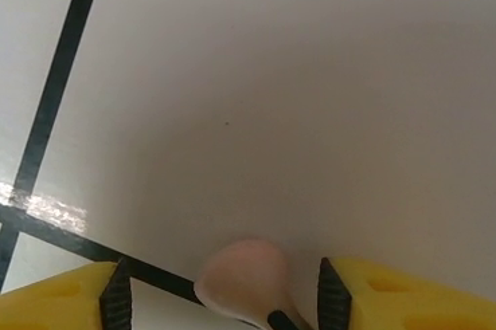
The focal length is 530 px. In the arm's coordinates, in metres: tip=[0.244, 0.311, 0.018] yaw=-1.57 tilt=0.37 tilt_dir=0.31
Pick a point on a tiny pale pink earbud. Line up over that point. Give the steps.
Tiny pale pink earbud: at (246, 278)
Spot straight below the gripper: (224, 286)
Offset right in the picture: about 0.004 m
Offset up in the picture: about 0.001 m
Picture right, in the arm's axes = (cos(yaw), sin(yaw)) = (cos(-1.57), sin(-1.57)) = (0.001, -1.000)
Picture up, in the arm's axes = (-sin(yaw), cos(yaw)) = (1.000, 0.001)
Move = offset right * picture right + offset up * picture up = 0.004 * (0.001, -1.000) + 0.001 * (1.000, 0.001) = (0.001, -0.004) m
Target = tip + move = (0.244, 0.311) + (0.001, -0.004) = (0.245, 0.307) m
Length of the move = sqrt(0.001^2 + (-0.004)^2) = 0.004 m
Already lined up (within 0.02 m)? 0.004 < 0.02, so yes
